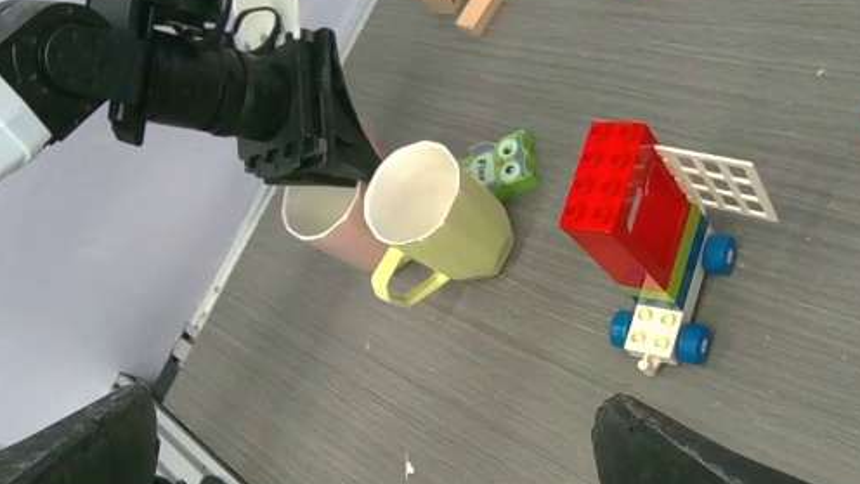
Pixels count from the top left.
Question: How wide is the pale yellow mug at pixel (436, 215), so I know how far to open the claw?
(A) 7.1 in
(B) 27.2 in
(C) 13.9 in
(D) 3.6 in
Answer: D

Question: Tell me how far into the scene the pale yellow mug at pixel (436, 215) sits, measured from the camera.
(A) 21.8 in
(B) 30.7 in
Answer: A

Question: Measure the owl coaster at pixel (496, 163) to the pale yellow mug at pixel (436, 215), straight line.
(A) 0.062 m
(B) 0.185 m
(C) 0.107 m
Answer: C

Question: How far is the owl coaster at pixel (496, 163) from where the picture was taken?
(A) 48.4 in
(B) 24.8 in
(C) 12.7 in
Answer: B

